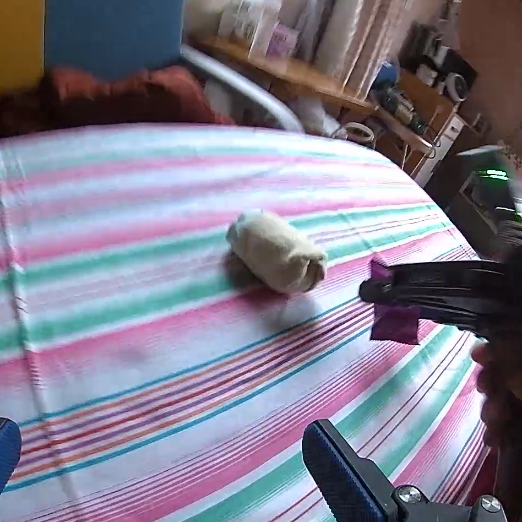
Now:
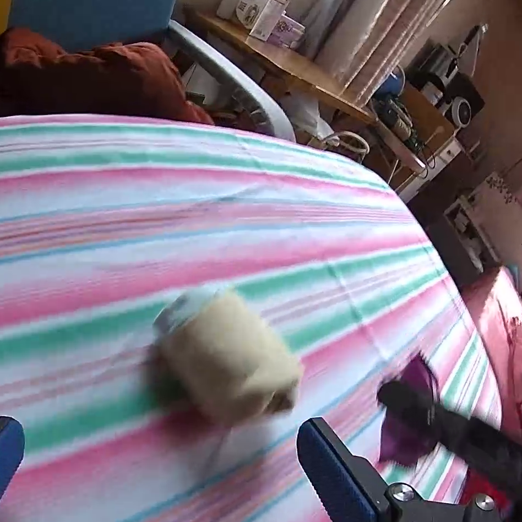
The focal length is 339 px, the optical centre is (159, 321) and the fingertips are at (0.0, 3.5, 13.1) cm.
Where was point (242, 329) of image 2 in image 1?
[280, 226]
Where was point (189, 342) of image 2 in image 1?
[249, 238]
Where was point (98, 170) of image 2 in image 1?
[165, 158]
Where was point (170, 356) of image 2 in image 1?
[240, 252]
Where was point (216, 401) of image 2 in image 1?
[272, 269]
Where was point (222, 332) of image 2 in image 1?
[268, 228]
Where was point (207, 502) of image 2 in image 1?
[281, 345]
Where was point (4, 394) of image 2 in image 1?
[134, 279]
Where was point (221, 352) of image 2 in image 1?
[270, 239]
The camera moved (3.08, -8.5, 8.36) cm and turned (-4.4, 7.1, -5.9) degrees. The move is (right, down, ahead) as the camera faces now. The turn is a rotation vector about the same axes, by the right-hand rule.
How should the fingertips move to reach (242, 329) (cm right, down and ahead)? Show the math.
In image 1: (280, 226)
Lens distortion: too large to triangulate
Depth ≈ 15.7 cm
Right of the camera = (x - centre x) * depth / focal length = (242 - 159) * 15.7 / 339 = 3.8 cm
Down from the camera = (y - centre y) * depth / focal length = (329 - 321) * 15.7 / 339 = 0.4 cm
Offset = (right, down, depth) - fingertips = (3.8, 0.4, 15.7) - (0.0, 3.5, 13.1) = (3.8, -3.1, 2.6) cm
Between the fingers? no
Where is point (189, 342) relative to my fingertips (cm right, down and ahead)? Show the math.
In image 1: (249, 238)
Lens distortion: small
With the camera's turn undone = (249, 238) rotated by (4.4, -7.1, 5.9) degrees = (216, 220)
Disparity in y = 220 - 342 = -122 px
Pixels from centre = 220 - 321 = -101 px
Depth = (focal length * move down - pixels from centre * move ahead) / disparity = (339 * (-8.5) - (-101) * 8.36) / (-122) = (-2881.5 - (-844.36)) / (-122) = -2037.14 / (-122) = 16.7 cm
Right of the camera = (x - centre x) * depth / focal length = (189 - 159) * 16.7 / 339 = 1.5 cm
Down from the camera = (y - centre y) * depth / focal length = (342 - 321) * 16.7 / 339 = 1.0 cm
Offset = (right, down, depth) - fingertips = (1.5, 1.0, 16.7) - (0.0, 3.5, 13.1) = (1.5, -2.5, 3.6) cm
Between the fingers? no
